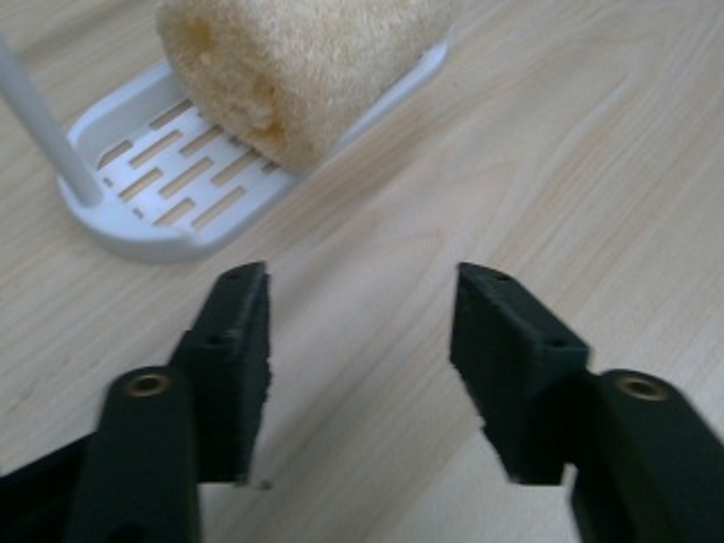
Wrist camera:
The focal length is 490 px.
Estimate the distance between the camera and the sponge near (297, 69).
It's 5.3 inches away.
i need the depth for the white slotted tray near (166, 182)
Close to 6.6 inches.
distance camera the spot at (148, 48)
Depth: 7.8 inches.
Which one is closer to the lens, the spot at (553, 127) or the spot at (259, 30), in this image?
Closer: the spot at (259, 30)
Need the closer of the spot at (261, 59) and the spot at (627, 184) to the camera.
The spot at (261, 59) is nearer.
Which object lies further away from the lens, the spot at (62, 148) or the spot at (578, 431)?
The spot at (62, 148) is farther.
